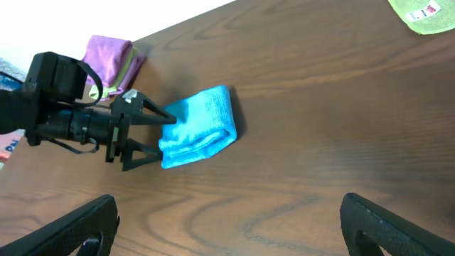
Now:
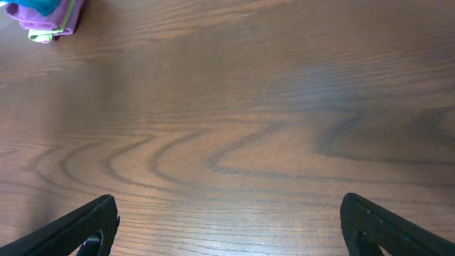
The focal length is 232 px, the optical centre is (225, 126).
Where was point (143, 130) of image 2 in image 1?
[181, 189]
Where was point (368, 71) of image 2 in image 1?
[400, 153]
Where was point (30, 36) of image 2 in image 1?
[90, 94]
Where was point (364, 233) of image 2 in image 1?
on the gripper
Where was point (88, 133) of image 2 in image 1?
[129, 186]
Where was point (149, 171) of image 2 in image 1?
[184, 231]
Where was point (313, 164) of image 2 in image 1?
hidden
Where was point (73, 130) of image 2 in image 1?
[115, 182]
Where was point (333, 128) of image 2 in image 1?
hidden
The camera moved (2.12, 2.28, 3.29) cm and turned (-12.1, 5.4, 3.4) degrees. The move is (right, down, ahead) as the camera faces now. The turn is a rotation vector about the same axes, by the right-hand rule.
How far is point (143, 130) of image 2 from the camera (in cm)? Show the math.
In image 1: (181, 189)
Lens distortion: small
Without the rotation = (181, 189) rotated by (12.1, -5.4, -3.4) degrees = (162, 142)
Disparity in x = 162 - 143 = 19 px
Pixels from centre = 162 - 225 = -63 px
Depth = (focal length * move right - pixels from centre * move ahead) / disparity = (232 * 2.12 - (-63) * 3.29) / 19 = (491.84 - (-207.27)) / 19 = 699.11 / 19 = 36.8 cm
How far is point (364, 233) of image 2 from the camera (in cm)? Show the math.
In image 1: it moves with the camera, so can't triangulate
Depth by eye ~ 7.9 cm
